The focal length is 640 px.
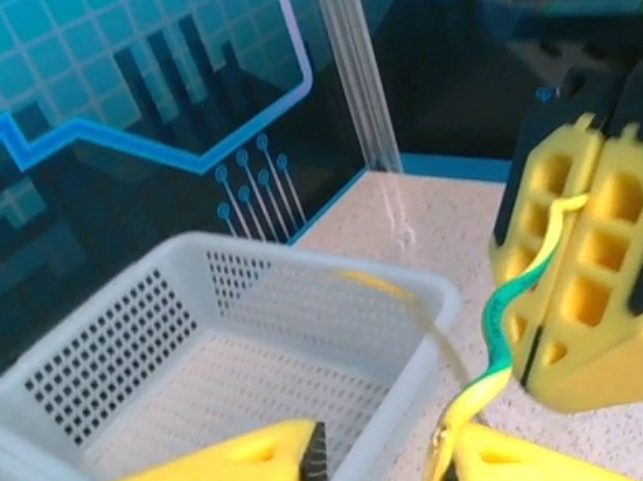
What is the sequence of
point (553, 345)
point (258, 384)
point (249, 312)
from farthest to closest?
1. point (249, 312)
2. point (258, 384)
3. point (553, 345)

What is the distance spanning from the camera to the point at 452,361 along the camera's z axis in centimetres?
56.7

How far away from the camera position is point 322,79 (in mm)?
846

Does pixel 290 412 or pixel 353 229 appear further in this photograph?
pixel 353 229

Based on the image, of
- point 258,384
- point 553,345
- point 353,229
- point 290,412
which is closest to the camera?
point 553,345

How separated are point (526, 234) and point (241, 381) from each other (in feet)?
1.663

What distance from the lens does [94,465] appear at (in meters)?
0.592

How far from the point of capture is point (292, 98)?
80.8 centimetres

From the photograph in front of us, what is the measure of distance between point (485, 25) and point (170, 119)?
37.8 centimetres

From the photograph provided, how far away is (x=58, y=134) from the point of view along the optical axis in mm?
588

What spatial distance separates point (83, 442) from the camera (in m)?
0.605

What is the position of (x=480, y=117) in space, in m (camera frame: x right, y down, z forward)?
(0.208, -0.161, 0.822)

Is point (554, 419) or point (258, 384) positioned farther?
point (258, 384)

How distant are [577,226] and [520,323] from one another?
0.029 m

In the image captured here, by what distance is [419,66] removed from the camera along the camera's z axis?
82.9 centimetres

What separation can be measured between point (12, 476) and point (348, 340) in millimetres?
279

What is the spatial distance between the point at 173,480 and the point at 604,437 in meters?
0.465

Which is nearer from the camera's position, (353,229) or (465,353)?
(465,353)

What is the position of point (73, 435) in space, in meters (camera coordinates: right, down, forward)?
(-0.223, 0.176, 0.601)

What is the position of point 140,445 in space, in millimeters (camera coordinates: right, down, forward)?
(-161, 184, 594)

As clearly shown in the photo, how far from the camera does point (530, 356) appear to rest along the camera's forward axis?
0.147 m

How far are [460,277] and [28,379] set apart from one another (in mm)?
414

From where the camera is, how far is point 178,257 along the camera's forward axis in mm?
676
